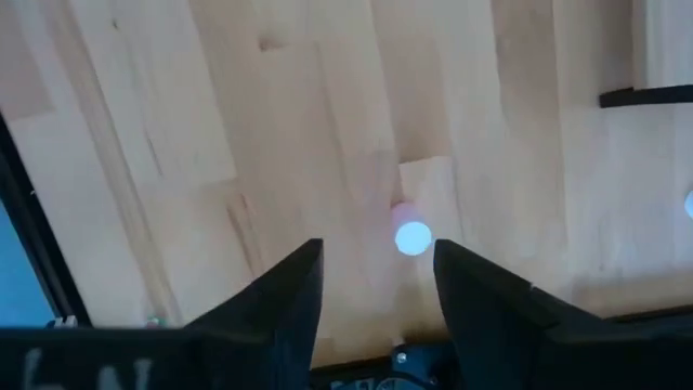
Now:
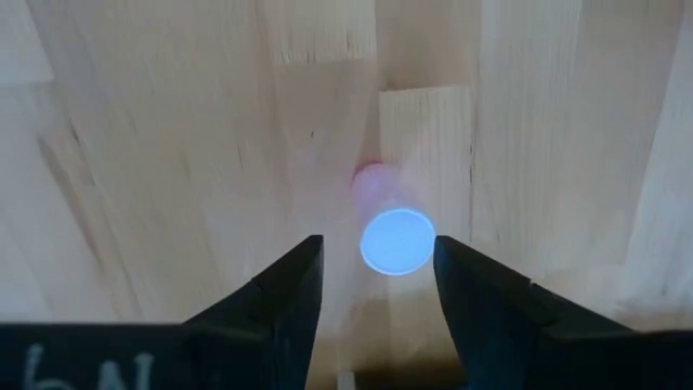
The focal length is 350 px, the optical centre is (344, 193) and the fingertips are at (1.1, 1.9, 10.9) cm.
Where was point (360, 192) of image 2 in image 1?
[393, 219]
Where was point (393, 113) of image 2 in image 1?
[408, 174]
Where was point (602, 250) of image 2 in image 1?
[550, 243]
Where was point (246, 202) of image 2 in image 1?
[331, 230]
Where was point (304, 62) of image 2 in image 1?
[357, 154]
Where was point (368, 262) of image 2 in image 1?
[403, 259]
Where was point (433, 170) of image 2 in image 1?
[434, 204]
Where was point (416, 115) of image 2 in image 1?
[420, 174]
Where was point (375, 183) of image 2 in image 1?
[401, 213]
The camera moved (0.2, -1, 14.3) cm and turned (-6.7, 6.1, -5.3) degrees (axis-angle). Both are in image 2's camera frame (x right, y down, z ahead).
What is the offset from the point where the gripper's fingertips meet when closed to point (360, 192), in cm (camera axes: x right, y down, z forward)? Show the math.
In image 1: (393, 219)
Lens distortion: small
Corrected for the turn = (393, 219) rotated by (6.7, -6.1, 5.3) degrees = (355, 181)
Disparity in y = 181 − 192 = -11 px
Pixels from centre = 181 − 193 = -12 px
Depth = (focal length × move down − pixels from centre × move ahead) ÷ disparity = (350 × (-1) − (-12) × 14.3) ÷ (-11) = (-350 − (-171.6)) ÷ (-11) = -178.4 ÷ (-11) = 16.2 cm
Right of the camera = (x − centre x) × depth ÷ focal length = (360 − 344) × 16.2 ÷ 350 = 0.7 cm
Down from the camera = (y − centre y) × depth ÷ focal length = (192 − 193) × 16.2 ÷ 350 = 0.0 cm
From the fingertips = (right, down, depth) − fingertips = (0.7, 0.0, 16.2) − (1.1, 1.9, 10.9) = (-0.4, -1.9, 5.3) cm
Between the fingers? no
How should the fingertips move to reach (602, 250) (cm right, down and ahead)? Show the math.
In image 1: (550, 243)
Lens distortion: small
Corrected for the turn = (550, 243) rotated by (6.7, -6.1, 5.3) degrees = (497, 216)
Disparity in x = 497 − 602 = -105 px
Pixels from centre = 497 − 344 = 153 px
Depth = (focal length × move right − pixels from centre × move ahead) ÷ disparity = (350 × 0.2 − 153 × 14.3) ÷ (-105) = (70 − 2187.9) ÷ (-105) = -2117.9 ÷ (-105) = 20.2 cm
Right of the camera ≈ 15.1 cm
Down from the camera ≈ 3.4 cm
From the fingertips = (right, down, depth) − fingertips = (15.1, 3.4, 20.2) − (1.1, 1.9, 10.9) = (14.0, 1.5, 9.3) cm
Between the fingers? no
